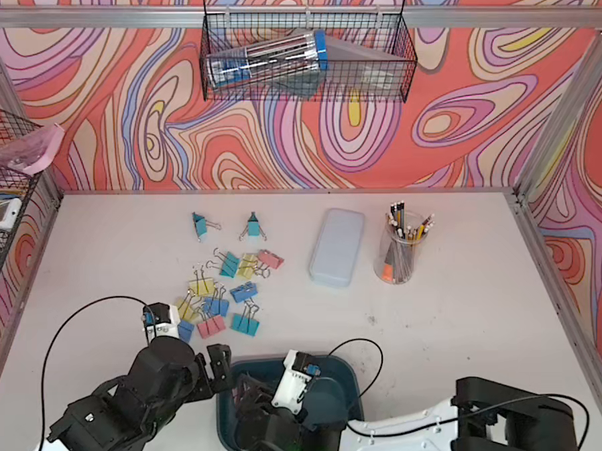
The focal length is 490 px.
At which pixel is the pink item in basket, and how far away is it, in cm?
(31, 153), 78.6 cm
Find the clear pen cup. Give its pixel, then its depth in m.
(403, 234), 0.933 m
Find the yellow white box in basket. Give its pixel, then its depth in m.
(1, 210), 0.752 m
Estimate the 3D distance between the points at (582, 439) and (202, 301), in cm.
69.5
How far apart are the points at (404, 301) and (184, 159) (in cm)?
60.8
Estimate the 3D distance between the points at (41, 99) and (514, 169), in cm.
112.5
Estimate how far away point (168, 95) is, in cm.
106.6
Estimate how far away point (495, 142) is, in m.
1.170
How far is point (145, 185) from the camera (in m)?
1.249
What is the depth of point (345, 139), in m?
1.158
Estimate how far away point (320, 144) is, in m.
1.168
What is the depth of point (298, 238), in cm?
112.2
